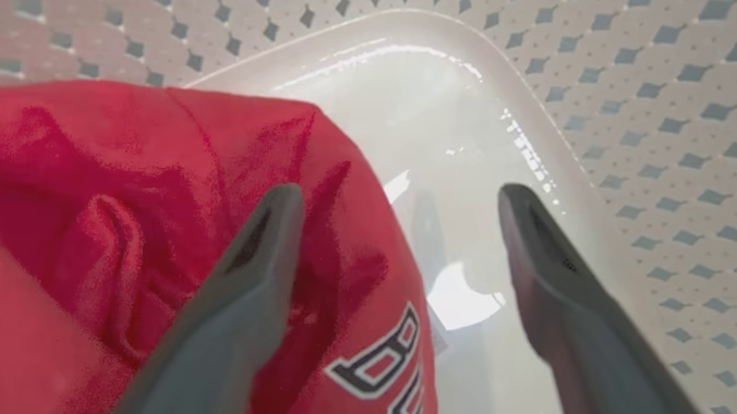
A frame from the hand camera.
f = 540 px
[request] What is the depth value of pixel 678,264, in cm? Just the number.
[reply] 14.3
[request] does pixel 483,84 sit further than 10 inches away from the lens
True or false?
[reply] False
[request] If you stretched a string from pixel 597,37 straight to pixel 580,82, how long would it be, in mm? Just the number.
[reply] 17
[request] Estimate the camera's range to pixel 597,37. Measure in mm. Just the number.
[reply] 124
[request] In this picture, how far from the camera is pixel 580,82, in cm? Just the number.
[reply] 13.9
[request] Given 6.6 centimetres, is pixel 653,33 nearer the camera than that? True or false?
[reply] False
